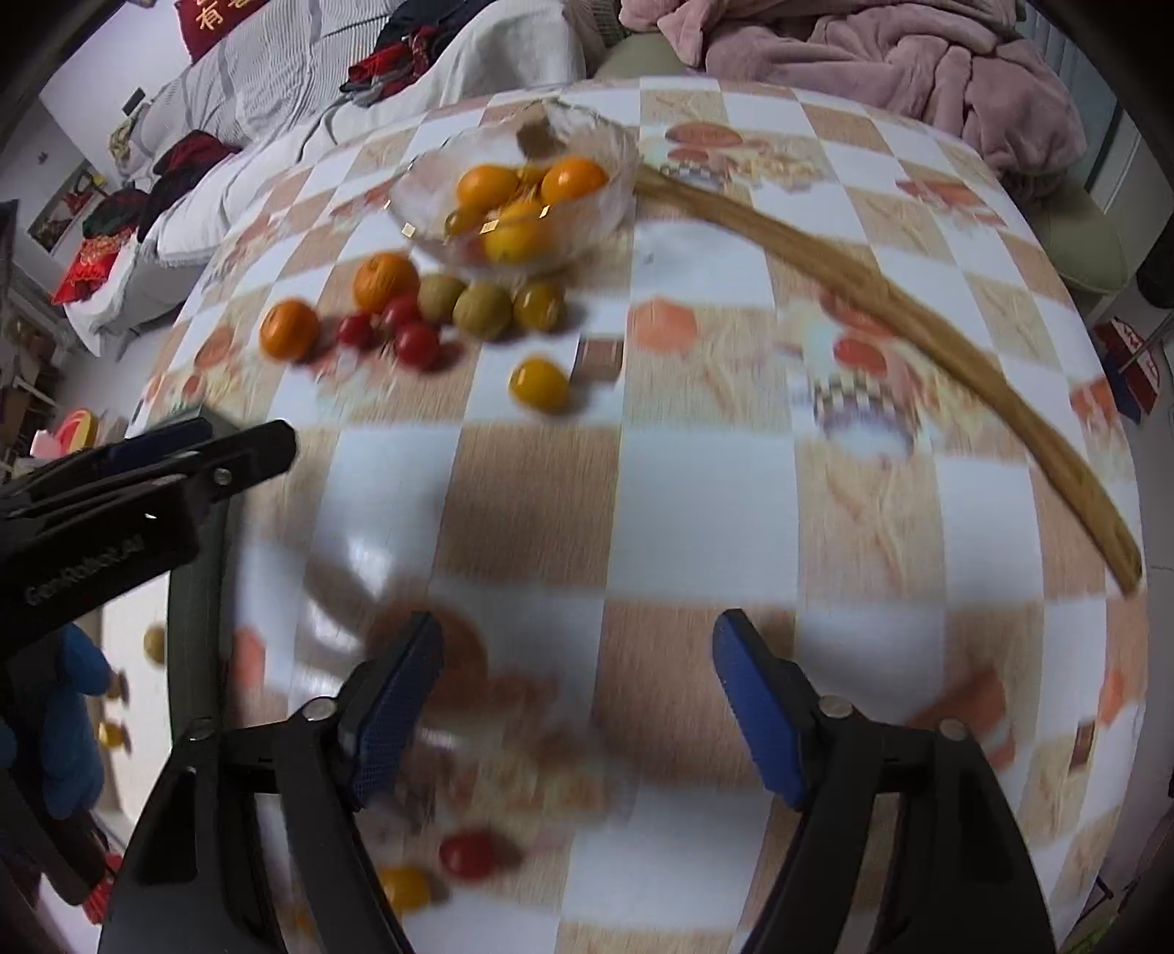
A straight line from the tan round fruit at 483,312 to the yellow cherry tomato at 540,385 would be 4.8cm long.
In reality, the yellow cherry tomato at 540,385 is 2.3cm wide.
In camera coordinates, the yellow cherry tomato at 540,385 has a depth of 16.2cm.
